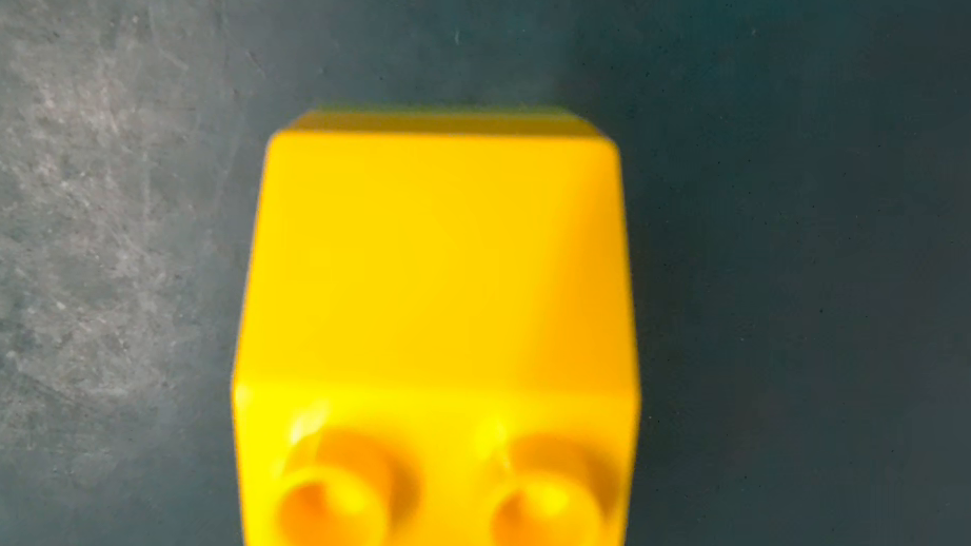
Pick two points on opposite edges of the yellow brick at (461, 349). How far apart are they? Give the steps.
Real size: about 4.2 cm
Edges: (238, 349), (634, 349)
Apparent size = 634 - 238 = 396 px
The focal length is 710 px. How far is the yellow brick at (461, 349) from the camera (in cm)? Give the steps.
Distance from the camera = focal length * real size / apparent size = 710 * 4.2 / 396 = 7.5 cm
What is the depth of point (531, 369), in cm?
7.4
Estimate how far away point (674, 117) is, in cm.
16.5
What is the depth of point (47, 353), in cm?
18.0
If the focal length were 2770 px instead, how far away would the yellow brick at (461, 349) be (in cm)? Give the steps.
Distance from the camera = focal length * real size / apparent size = 2770 * 4.2 / 396 = 29.4 cm
